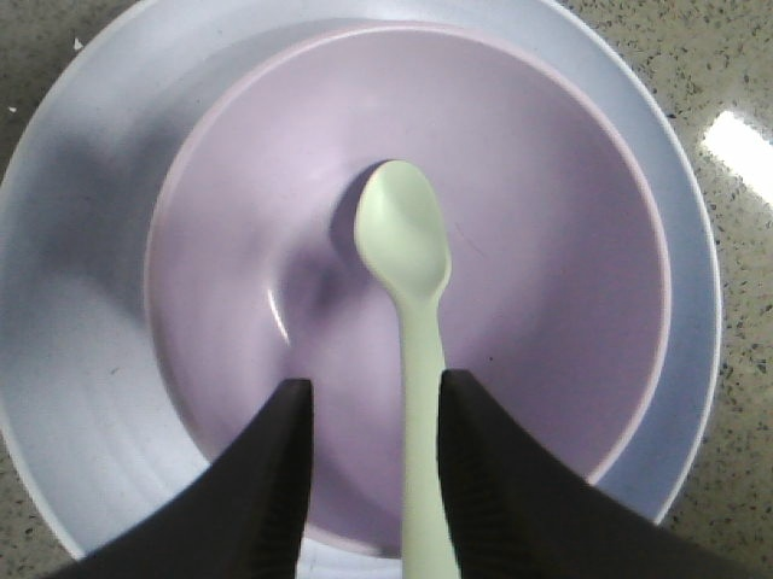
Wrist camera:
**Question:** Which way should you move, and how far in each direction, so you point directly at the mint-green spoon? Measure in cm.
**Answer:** right by 1.0 centimeters; up by 0.8 centimeters

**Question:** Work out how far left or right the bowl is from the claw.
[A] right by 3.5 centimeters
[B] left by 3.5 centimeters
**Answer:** [B] left by 3.5 centimeters

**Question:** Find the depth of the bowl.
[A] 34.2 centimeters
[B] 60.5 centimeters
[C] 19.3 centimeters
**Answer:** [C] 19.3 centimeters

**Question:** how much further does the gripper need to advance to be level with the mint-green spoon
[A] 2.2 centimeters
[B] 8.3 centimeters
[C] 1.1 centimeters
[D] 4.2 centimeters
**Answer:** [B] 8.3 centimeters

